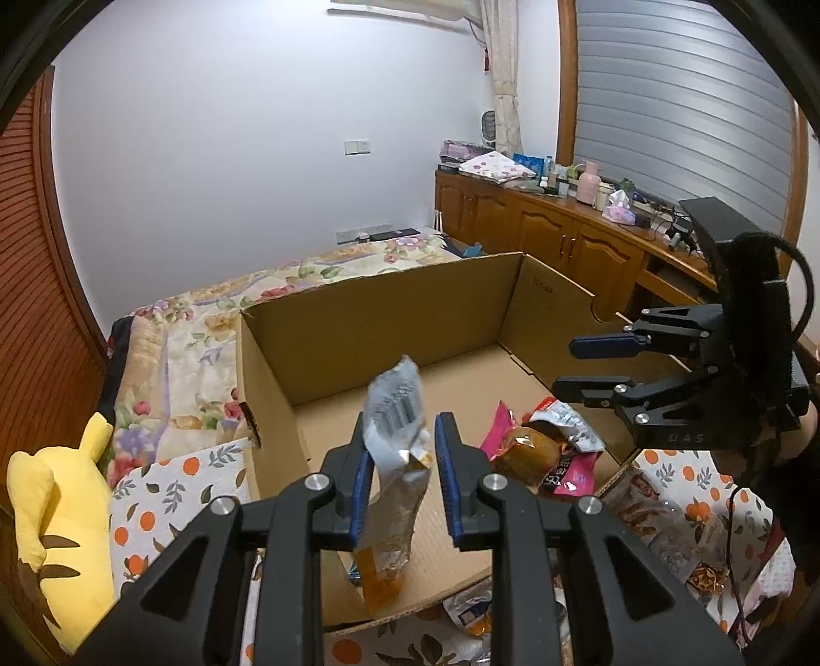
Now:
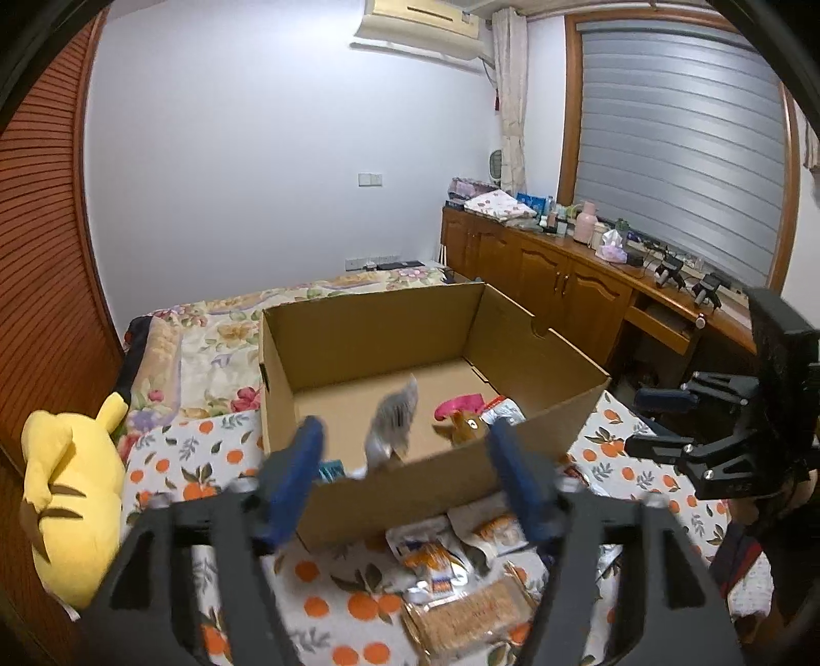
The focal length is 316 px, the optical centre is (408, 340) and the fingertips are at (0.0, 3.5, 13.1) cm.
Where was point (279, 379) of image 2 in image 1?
[269, 398]
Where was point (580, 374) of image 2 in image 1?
[651, 363]
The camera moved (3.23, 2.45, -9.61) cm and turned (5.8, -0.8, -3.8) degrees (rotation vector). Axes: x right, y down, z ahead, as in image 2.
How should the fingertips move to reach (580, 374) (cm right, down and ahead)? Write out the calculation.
Match in image 1: (651, 363)
Lens distortion: too large to triangulate
Estimated depth ~ 29.9 cm
Right of the camera ~ 18.4 cm
Down from the camera ~ 3.6 cm
Offset = (right, down, depth) - fingertips = (18.4, 3.6, 29.9) - (0.0, 3.5, 13.1) = (18.4, 0.1, 16.8) cm
Is that point where the fingertips would close? no
